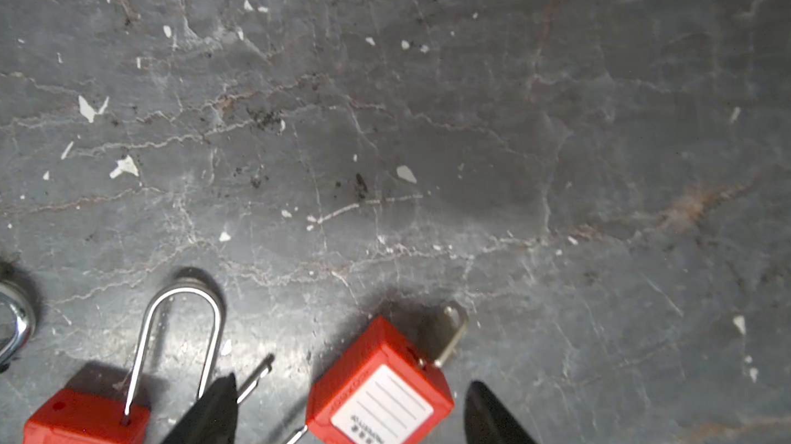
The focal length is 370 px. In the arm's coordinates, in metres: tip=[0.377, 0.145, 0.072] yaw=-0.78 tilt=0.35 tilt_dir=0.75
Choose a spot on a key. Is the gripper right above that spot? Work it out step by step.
Key: at (448, 333)
Spot straight below the gripper: (344, 294)
Gap right in the picture: about 0.041 m
Gap up in the picture: about -0.012 m
Picture right, in the arm's axes = (cos(yaw), sin(yaw)) = (cos(-0.78), sin(-0.78)) = (0.711, -0.703)
Picture up, in the arm's axes = (-sin(yaw), cos(yaw)) = (0.703, 0.711)
Move = gap right * picture right + gap up * picture up = 0.041 * (0.711, -0.703) + (-0.012) * (0.703, 0.711) = (0.021, -0.037) m
New position = tip + move = (0.377, 0.145) + (0.021, -0.037) = (0.398, 0.108) m
Distance to move = sqrt(0.021^2 + (-0.037)^2) = 0.043 m
Lined up (within 0.02 m)? 0.043 >= 0.02, so no
